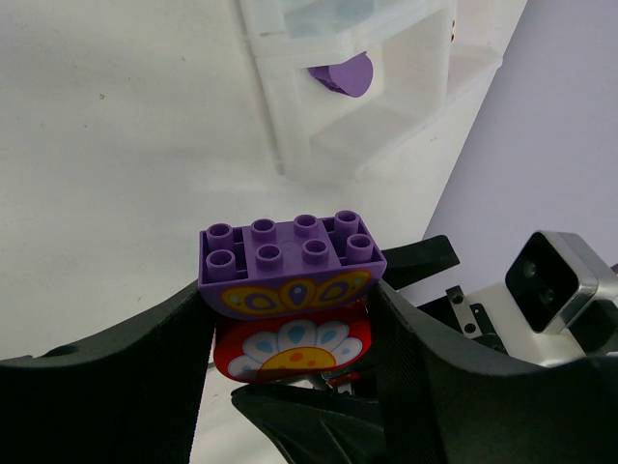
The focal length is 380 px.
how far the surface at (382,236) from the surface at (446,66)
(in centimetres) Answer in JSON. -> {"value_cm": 30}
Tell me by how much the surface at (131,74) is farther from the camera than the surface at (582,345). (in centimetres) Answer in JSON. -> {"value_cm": 8}
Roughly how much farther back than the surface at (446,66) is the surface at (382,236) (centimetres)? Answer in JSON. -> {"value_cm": 25}
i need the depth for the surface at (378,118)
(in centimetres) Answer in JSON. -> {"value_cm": 41}
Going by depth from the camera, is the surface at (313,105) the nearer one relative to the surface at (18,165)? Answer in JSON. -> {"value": false}
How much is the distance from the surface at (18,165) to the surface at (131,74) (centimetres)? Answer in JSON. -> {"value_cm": 9}
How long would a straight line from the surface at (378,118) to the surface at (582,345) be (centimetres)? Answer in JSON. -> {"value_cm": 30}
